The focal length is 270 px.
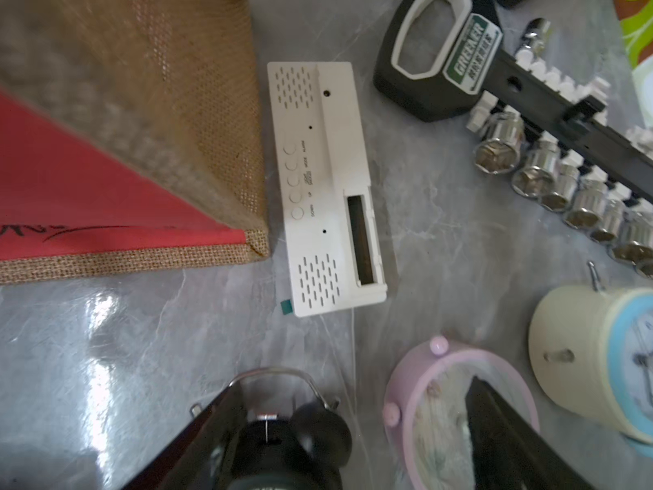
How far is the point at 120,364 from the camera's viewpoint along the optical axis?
0.167 metres

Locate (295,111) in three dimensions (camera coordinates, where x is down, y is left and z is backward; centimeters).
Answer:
(-8.1, 1.9, -18.2)

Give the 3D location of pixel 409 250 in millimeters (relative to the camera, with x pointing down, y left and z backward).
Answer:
(4, -61, -194)

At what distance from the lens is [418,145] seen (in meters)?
0.207

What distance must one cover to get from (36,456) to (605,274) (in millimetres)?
392

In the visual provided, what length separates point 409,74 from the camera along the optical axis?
0.194 meters

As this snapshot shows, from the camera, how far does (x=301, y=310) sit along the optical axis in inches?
6.42

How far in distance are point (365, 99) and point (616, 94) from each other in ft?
0.814

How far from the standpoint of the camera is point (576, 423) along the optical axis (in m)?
0.185

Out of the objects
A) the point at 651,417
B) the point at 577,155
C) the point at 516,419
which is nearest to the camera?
the point at 516,419

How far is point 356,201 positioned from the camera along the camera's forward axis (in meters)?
0.174

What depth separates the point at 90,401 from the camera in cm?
16.3

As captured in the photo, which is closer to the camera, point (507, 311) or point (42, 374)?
point (42, 374)

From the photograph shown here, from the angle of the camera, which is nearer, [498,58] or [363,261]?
[363,261]

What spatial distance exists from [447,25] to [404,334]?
0.237 meters

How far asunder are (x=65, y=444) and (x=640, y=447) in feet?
1.107

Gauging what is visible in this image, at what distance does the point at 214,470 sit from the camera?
0.261ft

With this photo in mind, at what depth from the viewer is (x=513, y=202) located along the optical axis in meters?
0.208

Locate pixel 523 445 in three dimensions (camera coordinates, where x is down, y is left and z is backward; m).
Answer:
(0.044, -0.047, -0.061)

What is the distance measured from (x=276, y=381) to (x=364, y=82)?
208mm

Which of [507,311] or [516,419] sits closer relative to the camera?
[516,419]

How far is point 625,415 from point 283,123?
25.3 cm

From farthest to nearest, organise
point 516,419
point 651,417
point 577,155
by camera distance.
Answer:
point 577,155
point 651,417
point 516,419
